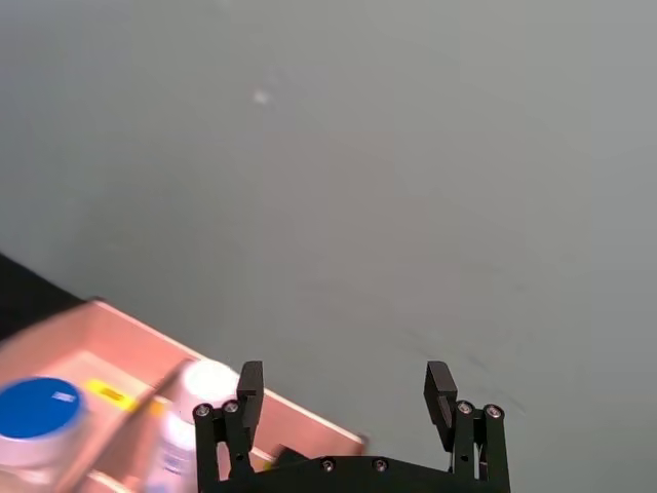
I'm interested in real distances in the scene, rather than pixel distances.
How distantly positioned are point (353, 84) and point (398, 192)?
0.128 m

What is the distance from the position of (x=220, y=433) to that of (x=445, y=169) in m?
0.370

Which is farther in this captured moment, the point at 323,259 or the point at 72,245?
the point at 72,245

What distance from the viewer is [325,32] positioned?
17.30 inches

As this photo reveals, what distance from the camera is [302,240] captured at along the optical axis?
0.492m

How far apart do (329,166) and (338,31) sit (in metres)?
0.145

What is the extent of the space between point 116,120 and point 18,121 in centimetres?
16.7

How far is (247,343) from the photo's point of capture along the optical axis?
1.770 ft

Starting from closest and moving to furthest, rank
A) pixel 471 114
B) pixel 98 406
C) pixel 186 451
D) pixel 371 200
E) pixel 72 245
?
pixel 186 451, pixel 98 406, pixel 471 114, pixel 371 200, pixel 72 245

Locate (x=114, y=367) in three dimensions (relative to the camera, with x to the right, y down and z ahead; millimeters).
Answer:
(-199, 114, 379)

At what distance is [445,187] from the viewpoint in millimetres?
438

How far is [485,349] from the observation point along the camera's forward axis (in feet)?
1.515

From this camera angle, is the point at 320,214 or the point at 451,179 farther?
the point at 320,214

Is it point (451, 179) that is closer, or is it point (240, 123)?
point (451, 179)

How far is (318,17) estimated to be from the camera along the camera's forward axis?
43.8 centimetres

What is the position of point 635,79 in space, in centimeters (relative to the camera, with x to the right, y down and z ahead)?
(29.1, -15.7, 37.5)

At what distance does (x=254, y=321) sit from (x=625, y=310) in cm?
42.3

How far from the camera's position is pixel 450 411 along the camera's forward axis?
144mm

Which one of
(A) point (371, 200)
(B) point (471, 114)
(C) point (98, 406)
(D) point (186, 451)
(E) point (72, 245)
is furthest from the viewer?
(E) point (72, 245)

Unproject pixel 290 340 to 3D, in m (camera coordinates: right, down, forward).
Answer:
(-0.046, 0.121, 0.522)

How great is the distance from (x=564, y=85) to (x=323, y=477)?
0.428 m

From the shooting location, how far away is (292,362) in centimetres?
52.7

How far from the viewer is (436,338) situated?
0.473m
